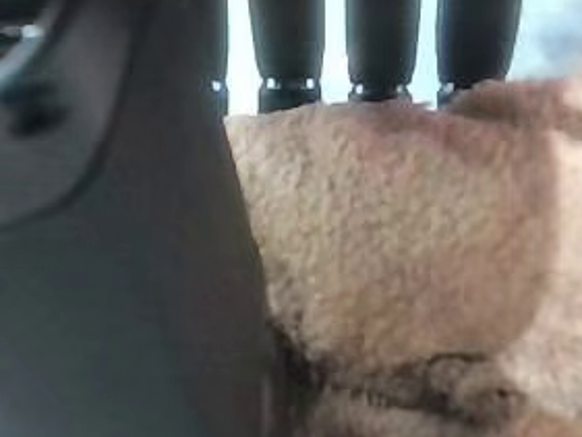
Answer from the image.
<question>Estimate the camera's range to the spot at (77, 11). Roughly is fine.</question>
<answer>5cm</answer>
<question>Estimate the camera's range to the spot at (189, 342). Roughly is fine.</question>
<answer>7cm</answer>
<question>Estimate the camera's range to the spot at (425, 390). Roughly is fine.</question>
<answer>8cm</answer>
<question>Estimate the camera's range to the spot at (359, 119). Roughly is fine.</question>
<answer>9cm</answer>
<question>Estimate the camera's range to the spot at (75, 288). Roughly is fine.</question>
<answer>6cm</answer>
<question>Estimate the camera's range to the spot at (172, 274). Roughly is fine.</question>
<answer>6cm</answer>
